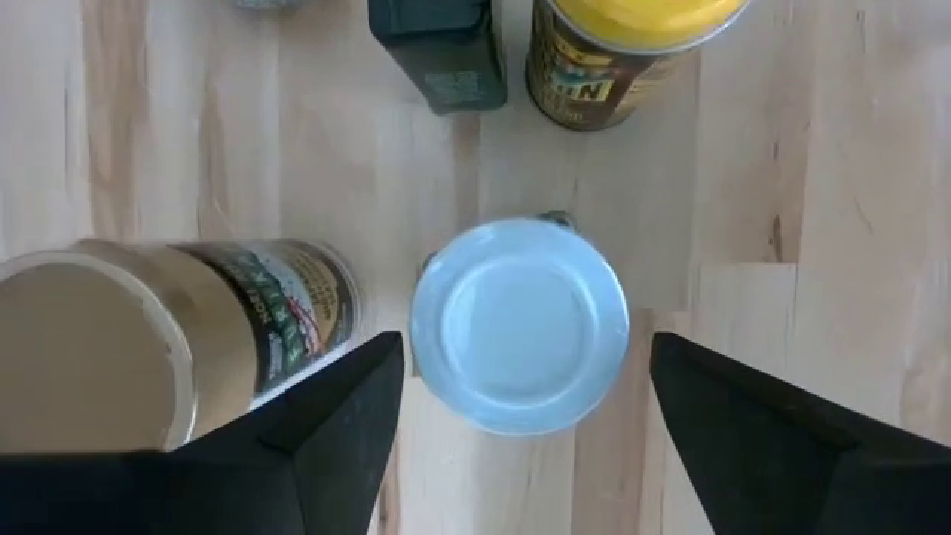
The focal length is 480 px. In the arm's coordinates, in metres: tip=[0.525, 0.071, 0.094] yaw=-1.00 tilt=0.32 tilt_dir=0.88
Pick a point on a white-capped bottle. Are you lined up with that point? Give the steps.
White-capped bottle: pixel (519, 326)
Where the gripper would land: (531, 351)
Error right in the image: about -0.003 m
Error up in the image: about 0.008 m
Image right, in the arm's axes = (cos(yaw), sin(yaw)) = (cos(-1.00), sin(-1.00)) = (0.540, -0.841)
Image up, in the arm's axes = (-sin(yaw), cos(yaw)) = (0.841, 0.540)
Move = error right * image right + error up * image up = -0.003 * (0.540, -0.841) + 0.008 * (0.841, 0.540) = (0.005, 0.007) m
New position = tip + move = (0.525, 0.071) + (0.005, 0.007) = (0.530, 0.078) m
Length of the move = sqrt(0.005^2 + 0.007^2) = 0.009 m
Lined up (within 0.02 m)? 0.009 < 0.02, so yes
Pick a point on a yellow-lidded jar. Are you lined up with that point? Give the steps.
Yellow-lidded jar: pixel (632, 37)
Where the gripper would land: (531, 351)
Error right in the image: about 0.019 m
Error up in the image: about 0.065 m
Image right, in the arm's axes = (cos(yaw), sin(yaw)) = (cos(-1.00), sin(-1.00)) = (0.540, -0.841)
Image up, in the arm's axes = (-sin(yaw), cos(yaw)) = (0.841, 0.540)
Move = error right * image right + error up * image up = 0.019 * (0.540, -0.841) + 0.065 * (0.841, 0.540) = (0.065, 0.019) m
New position = tip + move = (0.525, 0.071) + (0.065, 0.019) = (0.590, 0.090) m
Length of the move = sqrt(0.065^2 + 0.019^2) = 0.068 m
Lined up (within 0.02 m)? 0.068 >= 0.02, so no
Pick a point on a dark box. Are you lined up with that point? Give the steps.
Dark box: pixel (439, 46)
Where the gripper would land: (531, 351)
Error right in the image: about -0.024 m
Error up in the image: about 0.075 m
Image right, in the arm's axes = (cos(yaw), sin(yaw)) = (cos(-1.00), sin(-1.00)) = (0.540, -0.841)
Image up, in the arm's axes = (-sin(yaw), cos(yaw)) = (0.841, 0.540)
Move = error right * image right + error up * image up = -0.024 * (0.540, -0.841) + 0.075 * (0.841, 0.540) = (0.050, 0.061) m
New position = tip + move = (0.525, 0.071) + (0.050, 0.061) = (0.575, 0.132) m
Length of the move = sqrt(0.050^2 + 0.061^2) = 0.079 m
Lined up (within 0.02 m)? 0.079 >= 0.02, so no
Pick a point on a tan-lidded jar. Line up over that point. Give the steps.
Tan-lidded jar: pixel (121, 349)
Where the gripper would land: (531, 351)
Error right in the image: about -0.087 m
Error up in the image: about 0.001 m
Image right, in the arm's axes = (cos(yaw), sin(yaw)) = (cos(-1.00), sin(-1.00)) = (0.540, -0.841)
Image up, in the arm's axes = (-sin(yaw), cos(yaw)) = (0.841, 0.540)
Move = error right * image right + error up * image up = -0.087 * (0.540, -0.841) + 0.001 * (0.841, 0.540) = (-0.046, 0.074) m
New position = tip + move = (0.525, 0.071) + (-0.046, 0.074) = (0.479, 0.145) m
Length of the move = sqrt((-0.046)^2 + 0.074^2) = 0.087 m
Lined up already (within 0.02 m)? 0.087 >= 0.02, so no
